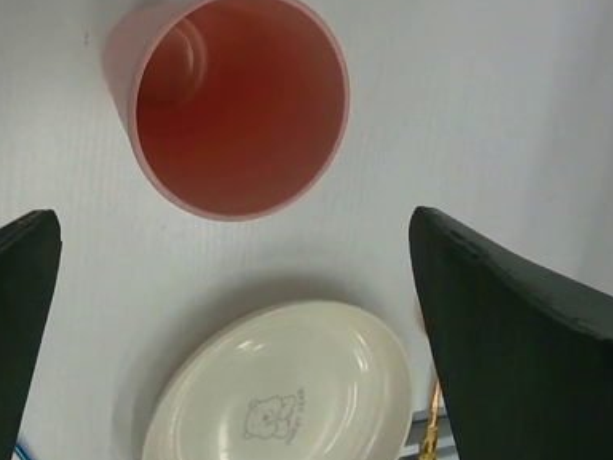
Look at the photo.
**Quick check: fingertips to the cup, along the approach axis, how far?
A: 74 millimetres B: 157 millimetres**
B: 157 millimetres

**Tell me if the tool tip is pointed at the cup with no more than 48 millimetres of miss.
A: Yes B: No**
B: No

